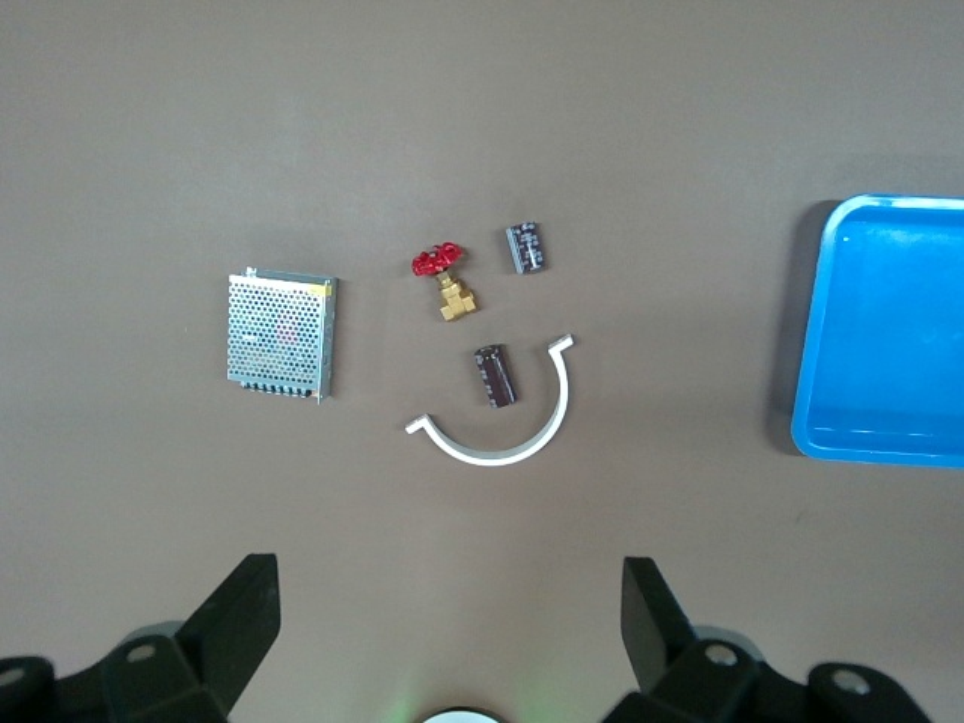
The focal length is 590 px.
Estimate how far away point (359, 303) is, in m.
0.62
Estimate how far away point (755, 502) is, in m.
0.64
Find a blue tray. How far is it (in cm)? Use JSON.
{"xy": [881, 369], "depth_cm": 60.4}
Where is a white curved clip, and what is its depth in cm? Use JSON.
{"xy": [457, 451], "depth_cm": 62.5}
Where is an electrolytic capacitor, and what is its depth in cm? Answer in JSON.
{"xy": [490, 357], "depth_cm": 60.1}
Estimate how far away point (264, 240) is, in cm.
61.0
